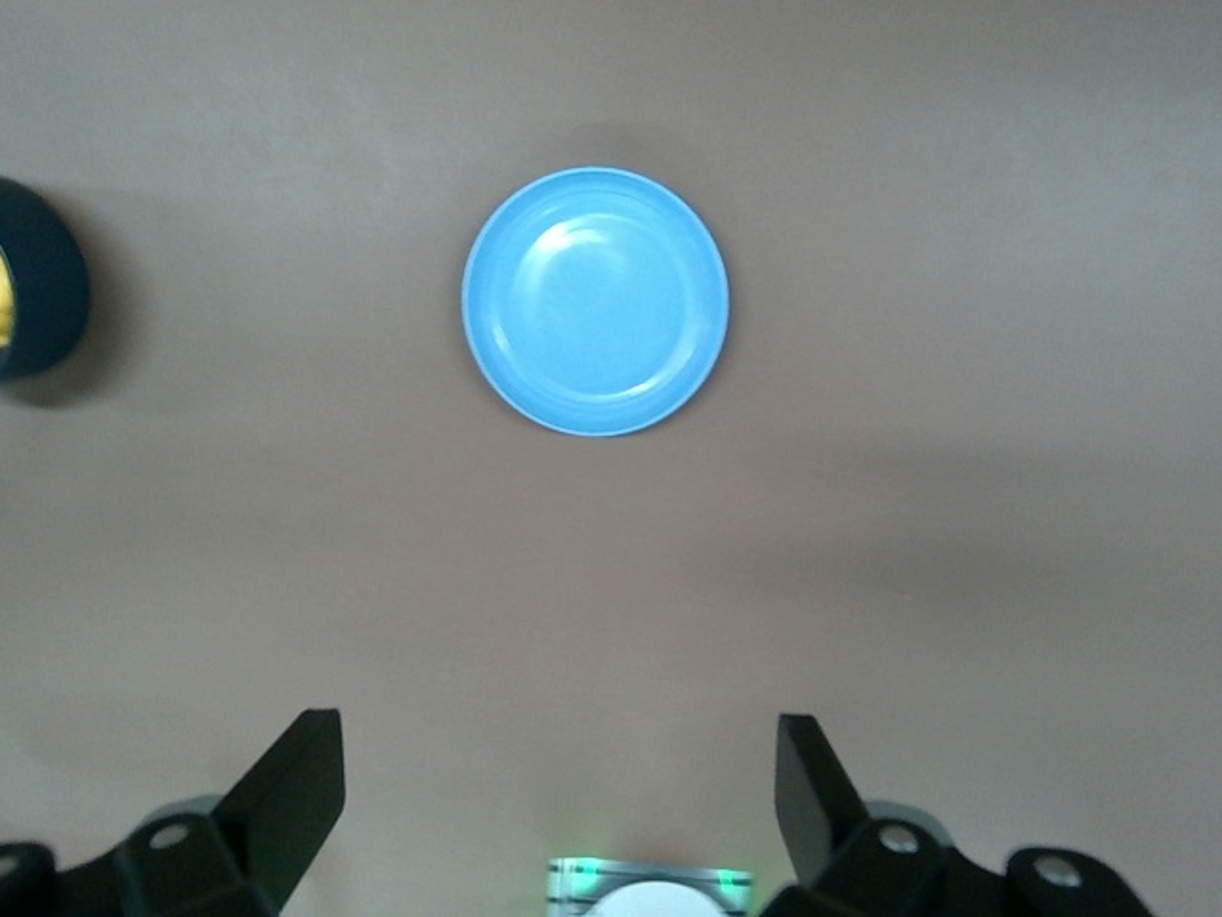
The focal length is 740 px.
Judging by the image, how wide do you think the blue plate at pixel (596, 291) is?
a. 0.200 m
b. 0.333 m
a
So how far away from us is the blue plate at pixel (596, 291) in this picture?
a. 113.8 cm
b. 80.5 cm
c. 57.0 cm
c
